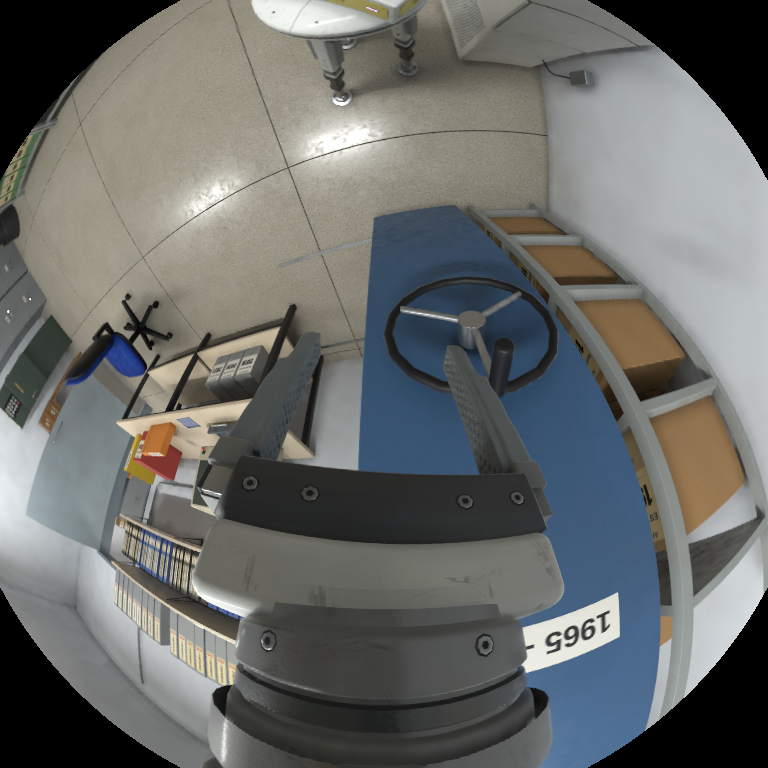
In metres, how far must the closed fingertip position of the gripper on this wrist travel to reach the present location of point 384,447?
0.239

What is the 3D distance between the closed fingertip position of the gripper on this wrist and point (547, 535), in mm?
302

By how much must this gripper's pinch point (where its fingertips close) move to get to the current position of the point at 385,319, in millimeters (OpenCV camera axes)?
(4, -119, 396)

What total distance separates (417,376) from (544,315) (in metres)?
0.269

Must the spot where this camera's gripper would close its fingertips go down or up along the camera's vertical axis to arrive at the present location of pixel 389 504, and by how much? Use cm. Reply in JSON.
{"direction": "down", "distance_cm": 4.9}

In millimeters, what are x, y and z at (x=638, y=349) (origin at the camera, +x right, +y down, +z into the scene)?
(620, -84, 419)

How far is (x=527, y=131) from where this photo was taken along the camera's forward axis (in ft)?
2.331

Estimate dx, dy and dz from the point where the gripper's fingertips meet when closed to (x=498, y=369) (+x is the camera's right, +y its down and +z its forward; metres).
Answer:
(0.136, 0.005, 0.124)

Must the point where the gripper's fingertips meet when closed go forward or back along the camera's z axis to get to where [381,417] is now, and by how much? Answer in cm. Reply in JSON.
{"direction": "forward", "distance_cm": 24.3}

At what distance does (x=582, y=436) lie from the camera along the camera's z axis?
0.305 m

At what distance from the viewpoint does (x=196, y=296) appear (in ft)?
4.757

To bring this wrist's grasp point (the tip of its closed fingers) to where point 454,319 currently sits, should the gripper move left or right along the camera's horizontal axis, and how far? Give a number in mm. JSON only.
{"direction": "right", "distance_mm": 125}

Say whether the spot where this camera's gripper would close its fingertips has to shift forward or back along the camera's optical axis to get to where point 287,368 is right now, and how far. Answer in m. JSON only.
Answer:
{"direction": "back", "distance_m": 0.048}

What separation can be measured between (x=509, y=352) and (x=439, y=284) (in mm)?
313

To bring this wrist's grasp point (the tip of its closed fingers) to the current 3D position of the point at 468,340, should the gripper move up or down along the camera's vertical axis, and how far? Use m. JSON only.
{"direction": "up", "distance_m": 0.054}

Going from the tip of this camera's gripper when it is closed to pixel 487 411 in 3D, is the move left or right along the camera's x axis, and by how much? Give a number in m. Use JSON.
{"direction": "right", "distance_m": 0.045}

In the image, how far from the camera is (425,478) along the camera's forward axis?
0.205ft

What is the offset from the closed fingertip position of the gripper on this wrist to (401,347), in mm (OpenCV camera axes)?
(34, -48, 330)

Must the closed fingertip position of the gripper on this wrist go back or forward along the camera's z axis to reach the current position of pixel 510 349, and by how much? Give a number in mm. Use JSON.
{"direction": "forward", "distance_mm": 99}

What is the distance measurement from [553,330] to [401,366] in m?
0.268
